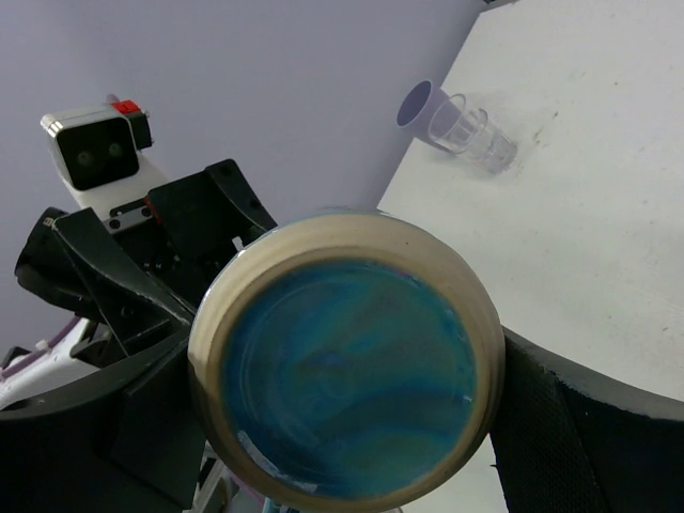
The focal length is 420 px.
Operator: How far does the camera sit from the spot at [522, 200], in centimeters?
Robot: 50.3
Operator: Can you estimate how far the spot at [590, 415] is from the spot at [204, 66], in centimeters?
Robot: 73.0
Operator: Tell me the distance from the camera to the spot at [590, 415]. (in centimeters)
Robot: 7.0
Operator: From the camera, how far is the spot at [422, 430], in centimeters?
Robot: 10.6
Operator: Would you say the spot at [347, 389] sits under 6 cm away from the camera? (Y/N)
Robot: N
Operator: The spot at [204, 66] — depth, in centimeters?
Robot: 65.9
